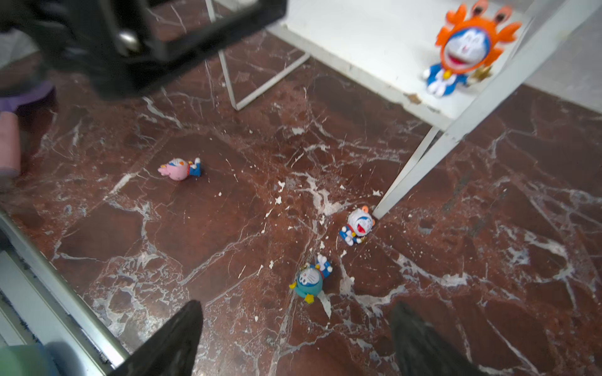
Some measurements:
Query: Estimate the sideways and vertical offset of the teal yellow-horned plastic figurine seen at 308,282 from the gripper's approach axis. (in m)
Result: Right 0.018 meters and down 0.098 meters.
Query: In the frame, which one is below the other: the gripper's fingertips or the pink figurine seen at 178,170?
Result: The gripper's fingertips.
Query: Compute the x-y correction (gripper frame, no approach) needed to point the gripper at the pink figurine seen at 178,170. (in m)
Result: Left 0.152 meters and down 0.020 meters.
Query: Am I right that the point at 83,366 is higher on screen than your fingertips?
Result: No.
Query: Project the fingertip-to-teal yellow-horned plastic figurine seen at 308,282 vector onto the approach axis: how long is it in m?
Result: 0.098 meters.
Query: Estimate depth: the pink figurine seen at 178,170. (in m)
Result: 0.287 meters.
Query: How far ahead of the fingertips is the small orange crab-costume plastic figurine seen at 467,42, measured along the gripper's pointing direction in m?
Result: 0.094 meters.
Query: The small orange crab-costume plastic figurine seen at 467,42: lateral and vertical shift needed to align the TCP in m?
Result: Right 0.110 meters and up 0.105 meters.
